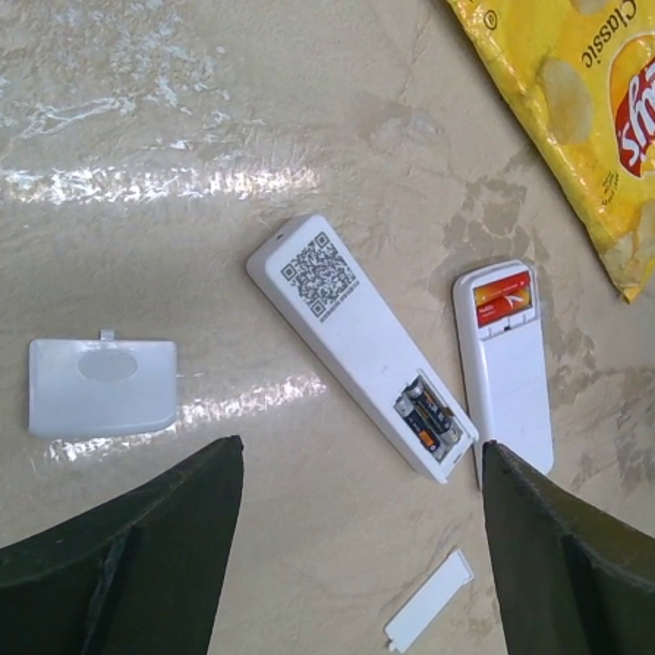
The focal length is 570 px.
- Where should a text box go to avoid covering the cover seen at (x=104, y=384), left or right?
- right
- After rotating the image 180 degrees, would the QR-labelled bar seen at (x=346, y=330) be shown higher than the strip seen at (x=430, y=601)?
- no
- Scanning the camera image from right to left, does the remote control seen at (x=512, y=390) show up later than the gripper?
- no
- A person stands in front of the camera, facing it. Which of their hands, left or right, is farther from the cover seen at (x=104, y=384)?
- left
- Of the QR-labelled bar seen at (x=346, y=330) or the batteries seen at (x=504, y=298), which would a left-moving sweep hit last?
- the QR-labelled bar
